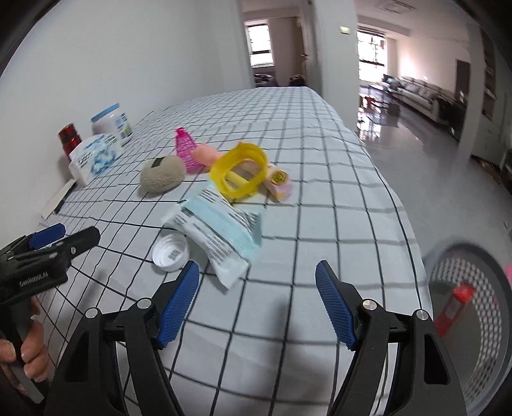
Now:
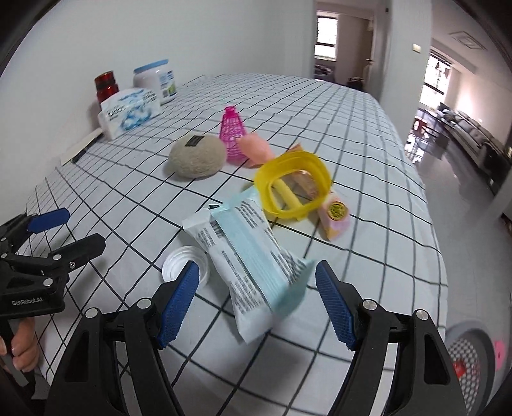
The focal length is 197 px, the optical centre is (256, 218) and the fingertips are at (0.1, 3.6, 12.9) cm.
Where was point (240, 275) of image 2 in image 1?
[210, 235]
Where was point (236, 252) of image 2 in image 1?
[204, 221]
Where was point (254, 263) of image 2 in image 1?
[219, 224]
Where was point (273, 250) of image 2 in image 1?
[230, 212]
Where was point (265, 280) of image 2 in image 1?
[229, 233]
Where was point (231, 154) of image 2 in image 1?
[189, 165]
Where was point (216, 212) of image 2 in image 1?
[184, 203]
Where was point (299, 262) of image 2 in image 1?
[251, 214]
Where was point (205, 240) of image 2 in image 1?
[179, 222]
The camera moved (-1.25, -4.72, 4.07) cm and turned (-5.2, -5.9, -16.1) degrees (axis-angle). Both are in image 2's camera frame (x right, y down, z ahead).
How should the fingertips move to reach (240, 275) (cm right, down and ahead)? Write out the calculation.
Match in image 1: (210, 235)
Lens distortion: small
With the camera's turn undone = (210, 235) rotated by (5.2, 5.9, 16.1) degrees = (230, 207)
Disparity in y = 207 − 275 = -68 px
Pixels from centre = 207 − 218 = -11 px
Depth = (focal length × move down − pixels from centre × move ahead) ÷ disparity = (197 × (-4.72) − (-11) × 4.07) ÷ (-68) = (-929.84 − (-44.77)) ÷ (-68) = -885.07 ÷ (-68) = 13.0 cm
Right of the camera = (x − centre x) × depth ÷ focal length = (240 − 256) × 13.0 ÷ 197 = -1.1 cm
Down from the camera = (y − centre y) × depth ÷ focal length = (275 − 218) × 13.0 ÷ 197 = 3.8 cm
Offset = (right, down, depth) − fingertips = (-1.1, 3.8, 13.0) − (0.1, 3.6, 12.9) = (-1.2, 0.2, 0.1) cm
Between the fingers? yes
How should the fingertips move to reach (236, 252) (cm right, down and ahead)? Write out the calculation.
Match in image 1: (204, 221)
Lens distortion: small
With the camera's turn undone = (204, 221) rotated by (5.2, 5.9, 16.1) degrees = (228, 192)
Disparity in y = 192 − 252 = -60 px
Pixels from centre = 192 − 218 = -26 px
Depth = (focal length × move down − pixels from centre × move ahead) ÷ disparity = (197 × (-4.72) − (-26) × 4.07) ÷ (-60) = (-929.84 − (-105.82)) ÷ (-60) = -824.02 ÷ (-60) = 13.7 cm
Right of the camera = (x − centre x) × depth ÷ focal length = (236 − 256) × 13.7 ÷ 197 = -1.4 cm
Down from the camera = (y − centre y) × depth ÷ focal length = (252 − 218) × 13.7 ÷ 197 = 2.4 cm
Offset = (right, down, depth) − fingertips = (-1.4, 2.4, 13.7) − (0.1, 3.6, 12.9) = (-1.5, -1.2, 0.8) cm
Between the fingers? maybe
